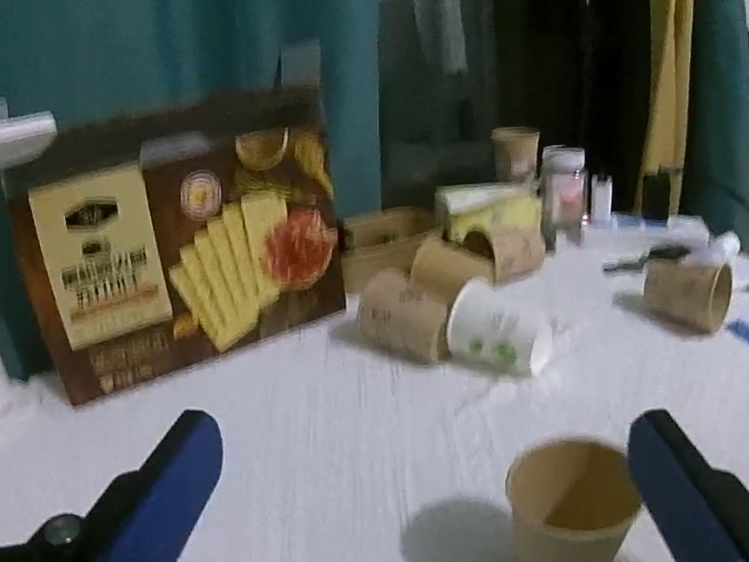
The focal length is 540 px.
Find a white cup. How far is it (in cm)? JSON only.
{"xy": [489, 333], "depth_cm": 46.3}
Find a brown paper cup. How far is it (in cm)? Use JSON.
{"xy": [575, 502], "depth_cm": 28.2}
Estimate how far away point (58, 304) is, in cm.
40.6
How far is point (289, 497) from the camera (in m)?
0.349
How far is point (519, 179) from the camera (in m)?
0.790
